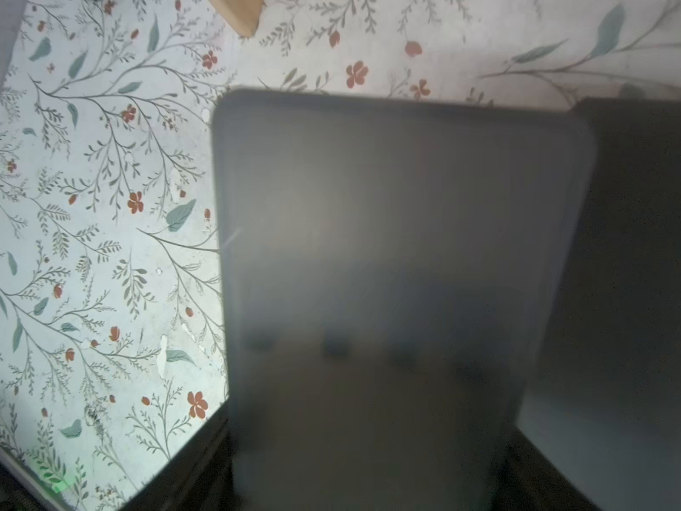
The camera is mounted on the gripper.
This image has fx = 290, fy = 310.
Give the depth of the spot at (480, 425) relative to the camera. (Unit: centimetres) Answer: Roughly 6.2 centimetres.
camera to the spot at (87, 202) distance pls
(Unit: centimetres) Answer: Maybe 27.4 centimetres.
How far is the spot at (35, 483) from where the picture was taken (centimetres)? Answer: The camera is 27.6 centimetres from the spot at (35, 483).
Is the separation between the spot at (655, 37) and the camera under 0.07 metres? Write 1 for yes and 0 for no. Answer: 0
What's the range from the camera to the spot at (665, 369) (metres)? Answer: It's roughly 0.119 metres from the lens.
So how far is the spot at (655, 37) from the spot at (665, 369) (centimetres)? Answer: About 15.5 centimetres, straight-line.
